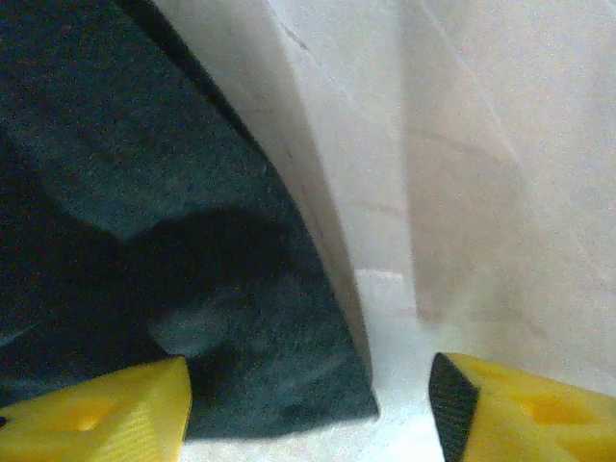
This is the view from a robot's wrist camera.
Is the spot at pixel (451, 39) at less than 10 centimeters from the camera?
yes
Guess how far the spot at pixel (371, 117) is from the lens. (Unit: centimetres) Round it.
7 centimeters
Give me the depth of the spot at pixel (80, 192). (Unit: centimetres) Round it.
8 centimeters
Which is at less depth: the spot at pixel (241, 21) or the spot at pixel (267, 323)?
the spot at pixel (241, 21)
What is the direct line distance between the spot at pixel (234, 298) and the spot at pixel (342, 106)? (Unit: centimetres) Round it.
5 centimeters
